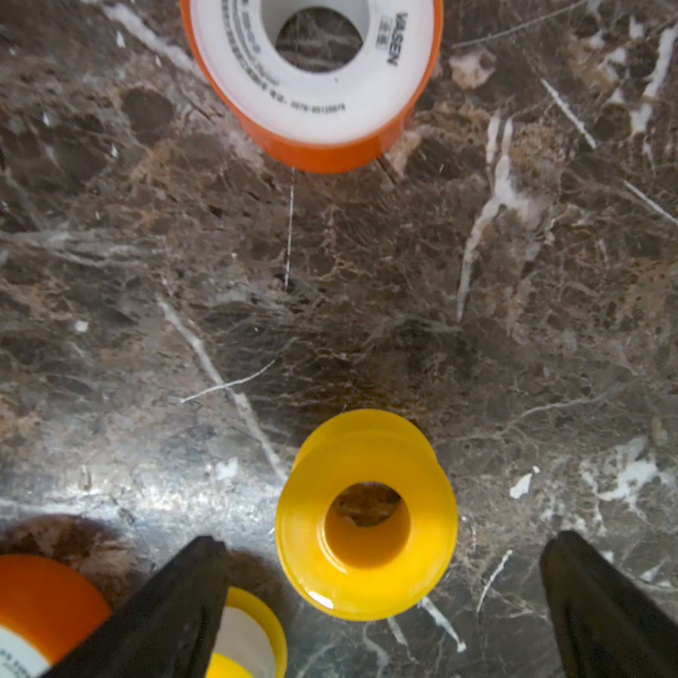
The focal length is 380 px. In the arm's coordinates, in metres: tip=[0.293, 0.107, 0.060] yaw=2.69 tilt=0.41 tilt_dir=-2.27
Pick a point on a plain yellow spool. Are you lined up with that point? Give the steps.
Plain yellow spool: at (366, 516)
Going straight down, the gripper lands at: (372, 469)
Error right in the image ≈ -0.002 m
Error up in the image ≈ -0.018 m
Image right, in the arm's axes = (cos(yaw), sin(yaw)) = (cos(2.69), sin(2.69)) = (-0.900, 0.436)
Image up, in the arm's axes = (-sin(yaw), cos(yaw)) = (-0.436, -0.900)
Move = error right × image right + error up × image up = -0.002 × (-0.900, 0.436) + (-0.018) × (-0.436, -0.900) = (0.010, 0.015) m
Goal = tip + move = (0.293, 0.107) + (0.010, 0.015) = (0.303, 0.122) m
Length of the move = √(0.010² + 0.015²) = 0.018 m
Lined up (within 0.02 m)? 0.018 < 0.02, so yes
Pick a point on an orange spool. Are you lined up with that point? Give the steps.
Orange spool: at (314, 77)
Going straight down, the gripper lands at: (372, 469)
Error right in the image ≈ -0.020 m
Error up in the image ≈ 0.118 m
Image right, in the arm's axes = (cos(yaw), sin(yaw)) = (cos(2.69), sin(2.69)) = (-0.900, 0.436)
Image up, in the arm's axes = (-sin(yaw), cos(yaw)) = (-0.436, -0.900)
Move = error right × image right + error up × image up = -0.020 × (-0.900, 0.436) + 0.118 × (-0.436, -0.900) = (-0.033, -0.115) m
Goal = tip + move = (0.293, 0.107) + (-0.033, -0.115) = (0.260, -0.008) m
Length of the move = √((-0.033)² + (-0.115)²) = 0.120 m
Lined up (within 0.02 m)? 0.120 ≥ 0.02, so no
